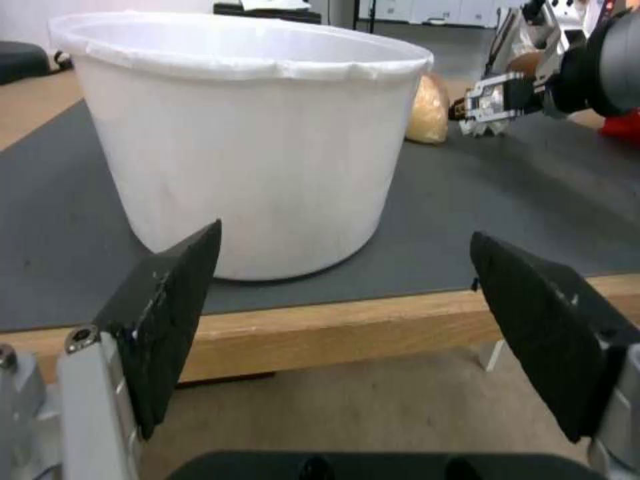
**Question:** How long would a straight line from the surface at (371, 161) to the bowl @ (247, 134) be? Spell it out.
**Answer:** seven centimetres

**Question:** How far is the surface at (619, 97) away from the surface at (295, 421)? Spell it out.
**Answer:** one hundred centimetres

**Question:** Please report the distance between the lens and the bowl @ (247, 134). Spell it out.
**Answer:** fifteen centimetres

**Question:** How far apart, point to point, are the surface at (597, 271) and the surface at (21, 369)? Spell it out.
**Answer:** thirty-one centimetres

